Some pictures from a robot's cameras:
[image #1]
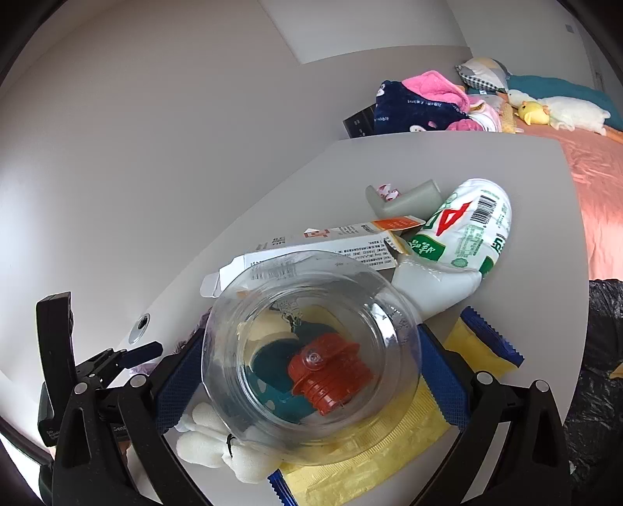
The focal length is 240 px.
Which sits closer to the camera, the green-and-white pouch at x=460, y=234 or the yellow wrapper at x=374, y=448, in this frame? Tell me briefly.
The yellow wrapper is the nearer one.
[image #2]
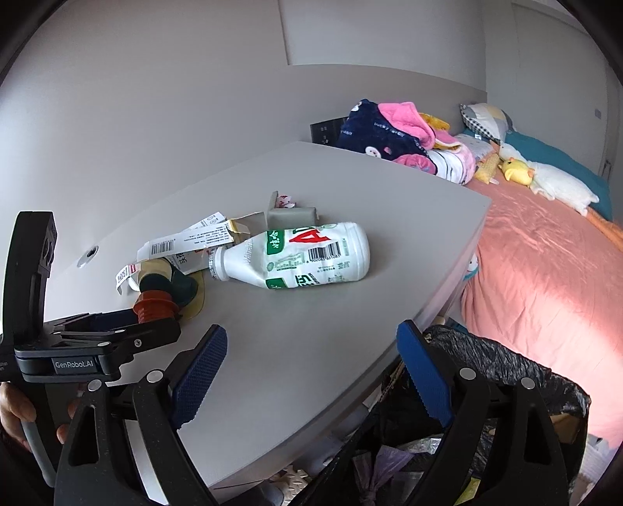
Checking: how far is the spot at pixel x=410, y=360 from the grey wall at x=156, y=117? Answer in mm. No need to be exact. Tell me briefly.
~540 millimetres
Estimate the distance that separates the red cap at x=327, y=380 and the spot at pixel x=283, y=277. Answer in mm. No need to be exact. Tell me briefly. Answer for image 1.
Straight line: 54 millimetres.
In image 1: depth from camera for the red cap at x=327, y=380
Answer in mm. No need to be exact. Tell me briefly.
I'd estimate 102 millimetres.
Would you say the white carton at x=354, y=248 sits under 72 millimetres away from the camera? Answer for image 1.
nope
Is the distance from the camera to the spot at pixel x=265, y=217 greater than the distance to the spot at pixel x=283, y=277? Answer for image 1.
yep
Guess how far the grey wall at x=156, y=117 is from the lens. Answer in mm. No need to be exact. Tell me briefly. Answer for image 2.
Roughly 335 millimetres from the viewpoint.
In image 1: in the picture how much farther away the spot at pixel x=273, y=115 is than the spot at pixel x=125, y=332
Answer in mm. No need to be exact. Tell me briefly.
90 millimetres behind.
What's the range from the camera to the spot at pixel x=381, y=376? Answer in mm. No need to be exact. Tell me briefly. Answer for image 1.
Estimated at 100 millimetres.
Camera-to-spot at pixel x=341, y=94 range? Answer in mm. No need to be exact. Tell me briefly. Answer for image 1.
It's about 509 millimetres away.
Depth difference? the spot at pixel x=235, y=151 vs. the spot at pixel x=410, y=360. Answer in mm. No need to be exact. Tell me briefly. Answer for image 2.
About 405 millimetres further away.
